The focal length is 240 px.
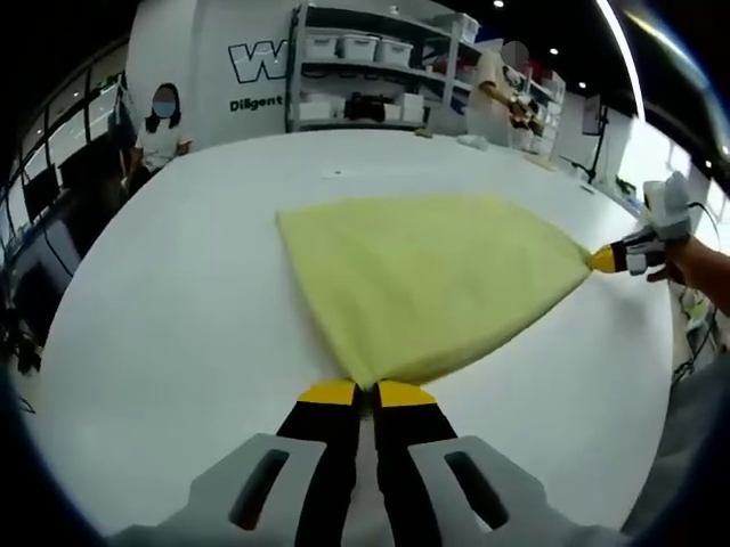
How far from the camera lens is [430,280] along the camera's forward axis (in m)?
0.175

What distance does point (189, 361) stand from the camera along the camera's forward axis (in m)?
0.118

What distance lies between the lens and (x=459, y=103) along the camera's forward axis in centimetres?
249.4

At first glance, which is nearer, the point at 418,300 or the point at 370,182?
the point at 418,300

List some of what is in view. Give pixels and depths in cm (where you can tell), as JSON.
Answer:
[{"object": "white table", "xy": [171, 308], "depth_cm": 14.7}, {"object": "yellow garment", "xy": [428, 279], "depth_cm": 17.6}, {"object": "person", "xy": [157, 120]}]

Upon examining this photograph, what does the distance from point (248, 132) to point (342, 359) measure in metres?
2.545

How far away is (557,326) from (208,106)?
2.690m

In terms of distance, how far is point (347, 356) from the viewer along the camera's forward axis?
0.411ft

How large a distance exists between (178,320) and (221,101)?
250.0 cm

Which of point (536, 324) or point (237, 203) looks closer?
point (536, 324)

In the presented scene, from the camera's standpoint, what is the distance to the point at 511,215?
11.59 inches

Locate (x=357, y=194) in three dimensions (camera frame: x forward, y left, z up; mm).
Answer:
(321, 18, 108)

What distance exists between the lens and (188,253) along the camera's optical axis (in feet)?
0.657

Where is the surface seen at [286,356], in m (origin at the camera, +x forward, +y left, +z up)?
(0.134, 0.050, -0.050)

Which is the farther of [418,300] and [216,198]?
[216,198]

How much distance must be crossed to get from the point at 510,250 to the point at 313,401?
0.754 feet

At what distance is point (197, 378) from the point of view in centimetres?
11.1

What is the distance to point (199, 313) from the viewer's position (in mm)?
148
